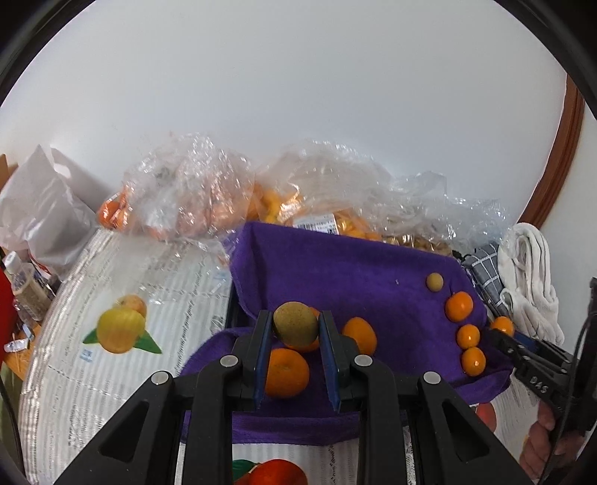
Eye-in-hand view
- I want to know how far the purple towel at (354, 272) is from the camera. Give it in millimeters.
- Roughly 282 millimeters.
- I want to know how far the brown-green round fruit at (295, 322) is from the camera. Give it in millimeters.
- Roughly 114 millimeters.
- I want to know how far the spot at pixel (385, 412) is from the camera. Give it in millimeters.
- Roughly 50 millimeters.
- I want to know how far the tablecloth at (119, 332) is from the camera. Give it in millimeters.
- Roughly 159 millimeters.
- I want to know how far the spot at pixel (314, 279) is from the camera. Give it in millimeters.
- Roughly 259 millimeters.
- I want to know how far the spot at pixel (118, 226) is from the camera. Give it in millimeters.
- Roughly 237 millimeters.
